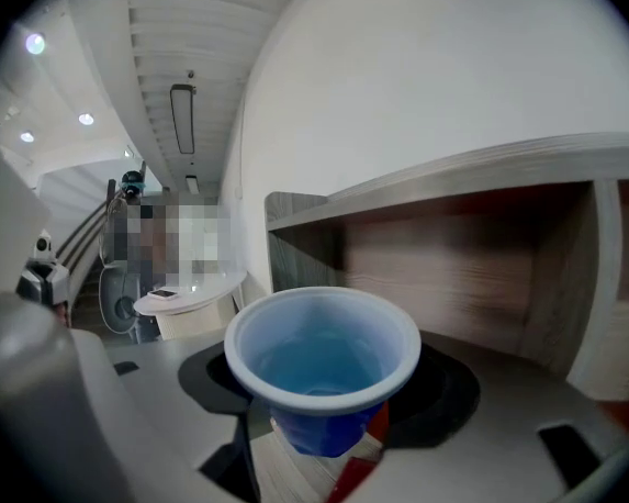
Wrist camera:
What is the depth value of the spot at (352, 178)? (in m) No need to be exact. Leave out the unit.
0.27
The cup at pixel (322, 355) is how far from the camera? (in m) No need to be exact. Leave out the unit.
0.10
Relative to the camera, is the spot at (408, 158) farther off than the spot at (233, 207)?
No
Which would the camera see as farther away: the spot at (236, 166) or the spot at (357, 230)?
spot at (236, 166)
How far into the scene is the spot at (310, 390), counting from the camera? (in m) No need to be exact. Leave out the unit.
0.10
How far is the cup at pixel (322, 355) away from the spot at (307, 188)? (in m) No need to be exact. Leave out the unit.
0.37
depth from camera for the spot at (307, 188)
(in m) No need to be exact. Leave out the unit.
0.39
